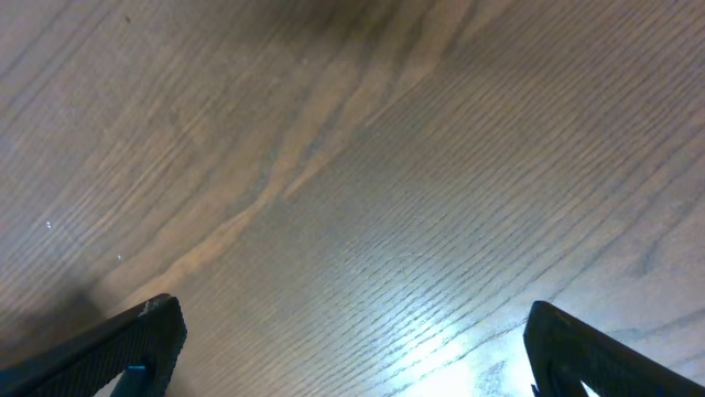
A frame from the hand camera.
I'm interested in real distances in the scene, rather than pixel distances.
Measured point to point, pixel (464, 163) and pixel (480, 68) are 59 mm apart.
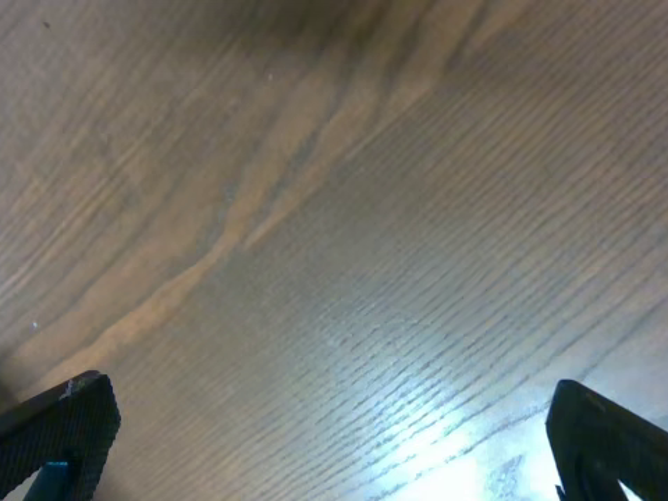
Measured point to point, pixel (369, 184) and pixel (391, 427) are 137 mm apart.
